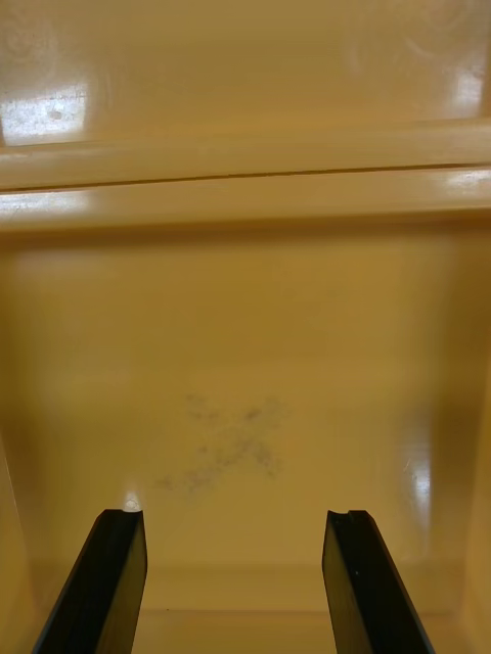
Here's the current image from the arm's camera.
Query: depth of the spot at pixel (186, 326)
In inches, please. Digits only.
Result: 9.2
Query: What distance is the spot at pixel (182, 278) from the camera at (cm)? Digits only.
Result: 22.6
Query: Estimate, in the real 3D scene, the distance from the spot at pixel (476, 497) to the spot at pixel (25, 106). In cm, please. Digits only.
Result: 34.4
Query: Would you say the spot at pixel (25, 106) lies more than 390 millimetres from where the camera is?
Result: Nope.
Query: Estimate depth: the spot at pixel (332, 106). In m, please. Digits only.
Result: 0.200
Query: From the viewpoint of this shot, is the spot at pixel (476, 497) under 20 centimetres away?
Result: Nope.
